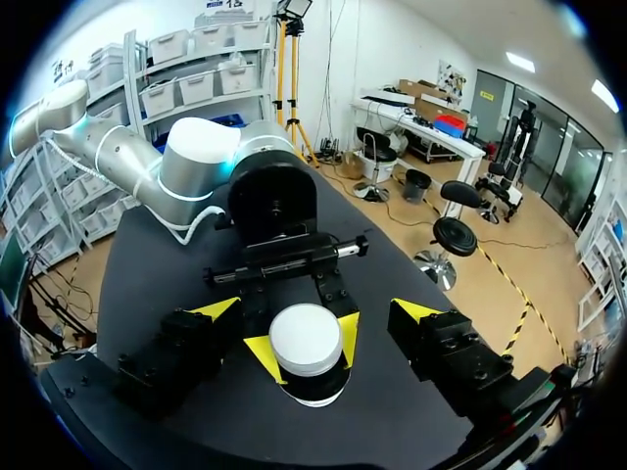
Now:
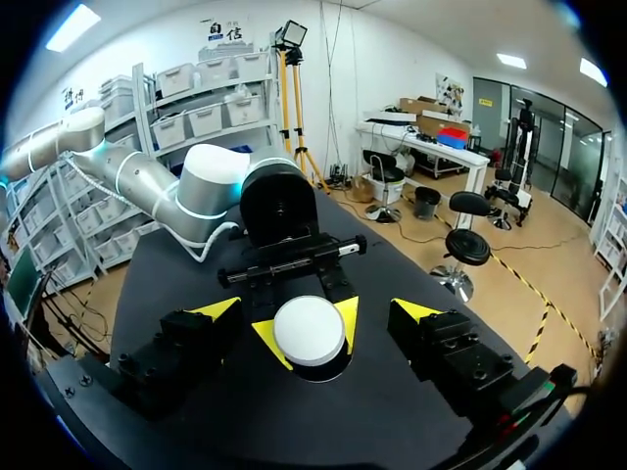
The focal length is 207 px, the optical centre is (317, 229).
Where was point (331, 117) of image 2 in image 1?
[327, 91]
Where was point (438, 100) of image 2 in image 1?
[438, 86]
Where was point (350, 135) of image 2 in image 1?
[344, 110]
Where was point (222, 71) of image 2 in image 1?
[218, 39]
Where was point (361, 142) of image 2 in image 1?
[356, 118]
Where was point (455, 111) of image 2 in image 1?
[454, 99]
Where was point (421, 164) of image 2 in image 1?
[414, 147]
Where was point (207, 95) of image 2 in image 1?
[200, 62]
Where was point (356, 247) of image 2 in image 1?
[356, 249]
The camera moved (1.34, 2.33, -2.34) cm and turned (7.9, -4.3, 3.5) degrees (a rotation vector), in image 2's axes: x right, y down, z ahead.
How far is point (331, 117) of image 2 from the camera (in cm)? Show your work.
Match in image 1: (327, 91)
Lens distortion: too large to triangulate
Depth by eye ~ 224.2 cm
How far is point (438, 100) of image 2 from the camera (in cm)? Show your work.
Match in image 1: (438, 86)
Lens distortion: too large to triangulate
Depth by eye ~ 284.3 cm
